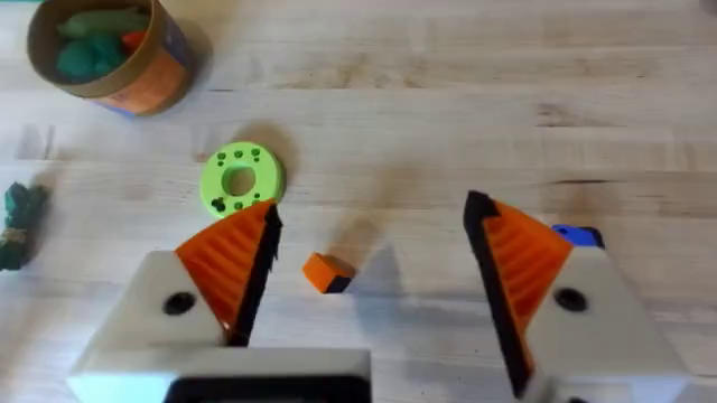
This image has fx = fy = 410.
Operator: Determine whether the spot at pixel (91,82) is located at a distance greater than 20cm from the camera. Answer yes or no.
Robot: yes
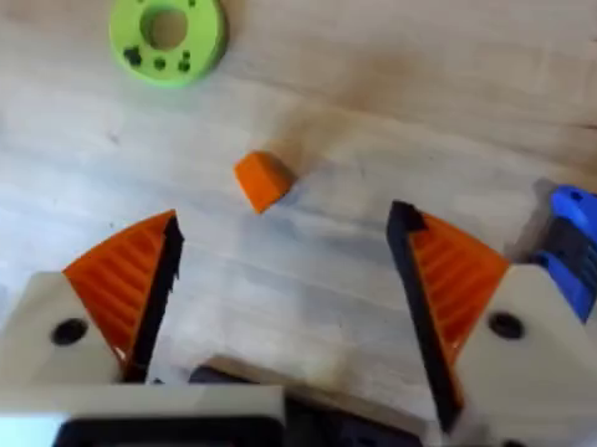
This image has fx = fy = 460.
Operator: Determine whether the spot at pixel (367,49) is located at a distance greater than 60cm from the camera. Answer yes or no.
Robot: no
